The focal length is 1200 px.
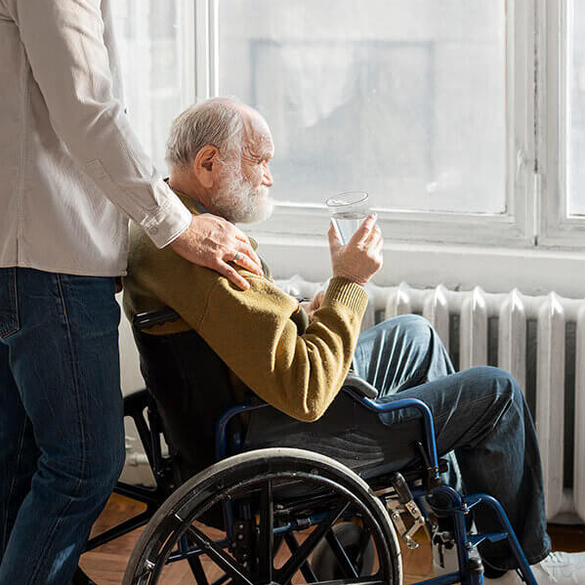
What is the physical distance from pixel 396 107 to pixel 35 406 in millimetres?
1468

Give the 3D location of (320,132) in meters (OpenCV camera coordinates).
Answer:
(0.07, -0.42, 3.10)

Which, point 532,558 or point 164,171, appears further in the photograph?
point 164,171

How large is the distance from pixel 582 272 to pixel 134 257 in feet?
4.44

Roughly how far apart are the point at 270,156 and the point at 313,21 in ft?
3.43

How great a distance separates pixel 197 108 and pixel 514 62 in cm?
114

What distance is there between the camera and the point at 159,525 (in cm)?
184

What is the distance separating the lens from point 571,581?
7.59 feet

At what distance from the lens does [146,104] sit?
10.1 feet

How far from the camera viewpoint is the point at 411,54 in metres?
3.00

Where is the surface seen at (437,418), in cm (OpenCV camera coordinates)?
(25, 22, 210)

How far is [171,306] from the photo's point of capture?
1906mm

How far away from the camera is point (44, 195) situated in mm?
1856

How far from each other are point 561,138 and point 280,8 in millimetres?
788

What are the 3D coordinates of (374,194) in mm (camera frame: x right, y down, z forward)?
(213, -254, 3103)

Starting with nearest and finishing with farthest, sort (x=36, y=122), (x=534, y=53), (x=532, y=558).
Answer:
(x=36, y=122) < (x=532, y=558) < (x=534, y=53)

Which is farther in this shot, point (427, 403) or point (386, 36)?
point (386, 36)

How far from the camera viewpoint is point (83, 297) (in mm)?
1904

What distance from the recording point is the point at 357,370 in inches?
91.8

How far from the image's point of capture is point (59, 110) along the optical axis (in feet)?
5.93

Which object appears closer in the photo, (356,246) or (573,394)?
(356,246)

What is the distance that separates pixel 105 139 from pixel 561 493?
160cm

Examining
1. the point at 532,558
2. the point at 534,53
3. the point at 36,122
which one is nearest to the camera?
the point at 36,122
